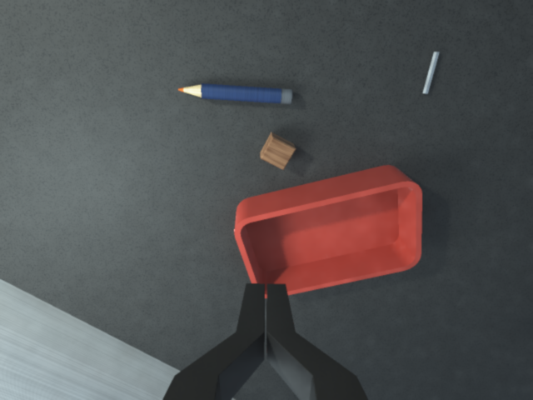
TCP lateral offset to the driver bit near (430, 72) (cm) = right: 17
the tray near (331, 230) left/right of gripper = right
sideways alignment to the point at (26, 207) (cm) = left: 30
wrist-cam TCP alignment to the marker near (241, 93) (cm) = left: 3, then up: 5
